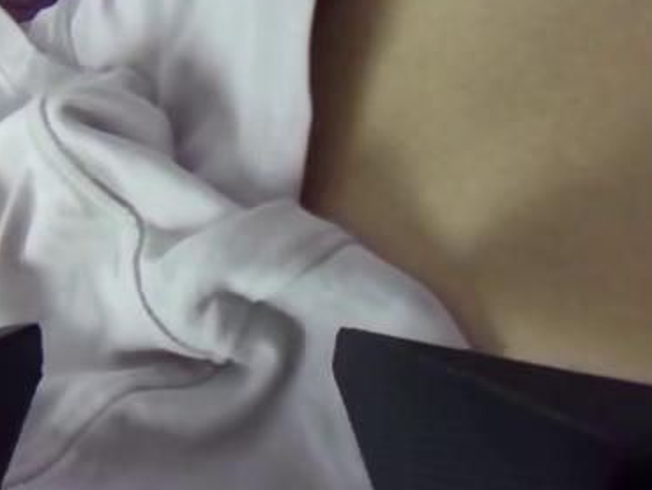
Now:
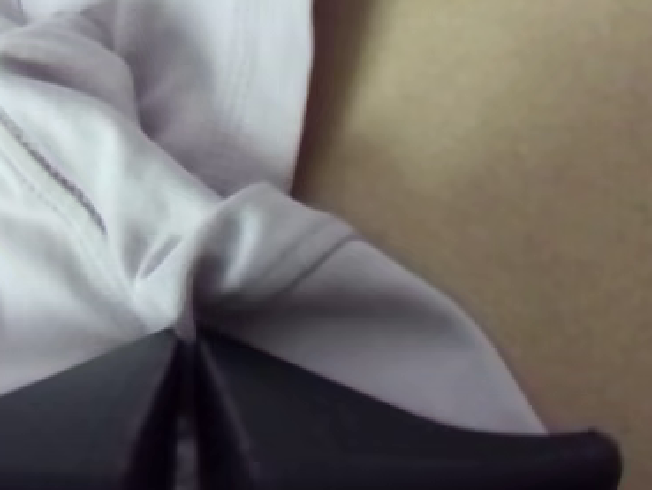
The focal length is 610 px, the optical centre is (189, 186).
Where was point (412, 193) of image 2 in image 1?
[389, 219]
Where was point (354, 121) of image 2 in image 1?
[347, 162]
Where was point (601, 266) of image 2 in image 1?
[524, 274]
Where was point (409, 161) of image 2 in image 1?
[386, 195]
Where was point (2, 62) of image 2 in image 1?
[68, 113]
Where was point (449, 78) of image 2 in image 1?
[417, 130]
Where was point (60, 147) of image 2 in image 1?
[125, 188]
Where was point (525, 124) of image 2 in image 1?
[472, 167]
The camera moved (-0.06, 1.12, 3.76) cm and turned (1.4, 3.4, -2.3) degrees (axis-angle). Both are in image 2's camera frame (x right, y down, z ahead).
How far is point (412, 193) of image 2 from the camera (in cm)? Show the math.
In image 1: (389, 219)
Lens distortion: too large to triangulate
Estimated depth ≈ 9.8 cm
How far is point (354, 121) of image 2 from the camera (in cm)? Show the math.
In image 1: (347, 162)
Lens distortion: small
Corrected for the turn = (347, 162) rotated by (-1.4, -3.4, 2.3) degrees = (309, 183)
Disparity in y = 183 - 121 = 62 px
Pixels from centre = 183 - 186 = -3 px
Depth = (focal length * move down - pixels from centre * move ahead) / disparity = (610 * 1.12 - (-3) * 3.76) / 62 = (683.2 - (-11.28)) / 62 = 694.48 / 62 = 11.2 cm
